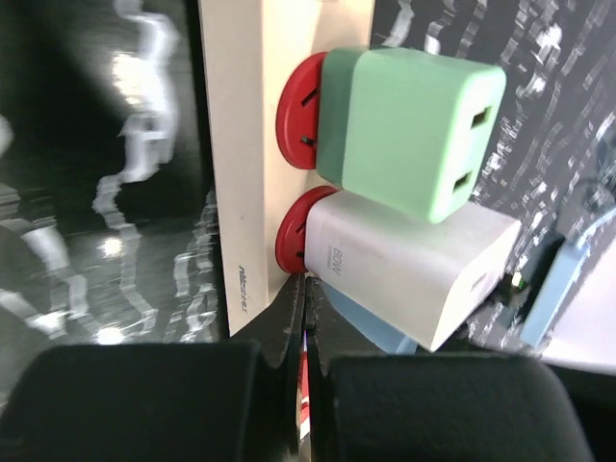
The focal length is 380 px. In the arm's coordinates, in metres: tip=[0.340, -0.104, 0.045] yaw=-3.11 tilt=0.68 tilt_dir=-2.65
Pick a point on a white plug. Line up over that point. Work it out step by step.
White plug: at (420, 274)
Spot straight below the gripper: (257, 238)
Gap right in the image ≈ 0.008 m
Gap up in the image ≈ 0.032 m (measured in the arm's xy plane; from this camera angle, the point appears below the landing spot)
Image right, in the arm's axes = (cos(yaw), sin(yaw)) = (cos(-3.11), sin(-3.11)) = (-1.000, -0.032)
Image up, in the arm's axes = (-sin(yaw), cos(yaw)) = (0.032, -1.000)
Move = gap right * image right + gap up * image up = 0.008 * (-1.000, -0.032) + 0.032 * (0.032, -1.000) = (-0.007, -0.032) m
Goal = tip + move = (0.340, -0.104) + (-0.007, -0.032) = (0.333, -0.136) m
Length of the move = sqrt((-0.007)^2 + (-0.032)^2) = 0.033 m
Lined up already (within 0.02 m)? 0.033 >= 0.02, so no
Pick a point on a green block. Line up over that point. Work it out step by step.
Green block: at (407, 115)
Spot straight below the gripper: (257, 238)
Gap right in the image ≈ 0.008 m
Gap up in the image ≈ 0.073 m
Image right, in the arm's axes = (cos(yaw), sin(yaw)) = (cos(-3.11), sin(-3.11)) = (-1.000, -0.032)
Image up, in the arm's axes = (-sin(yaw), cos(yaw)) = (0.032, -1.000)
Move = gap right * image right + gap up * image up = 0.008 * (-1.000, -0.032) + 0.073 * (0.032, -1.000) = (-0.006, -0.073) m
Goal = tip + move = (0.340, -0.104) + (-0.006, -0.073) = (0.334, -0.177) m
Length of the move = sqrt((-0.006)^2 + (-0.073)^2) = 0.073 m
Lined up already (within 0.02 m)? 0.073 >= 0.02, so no
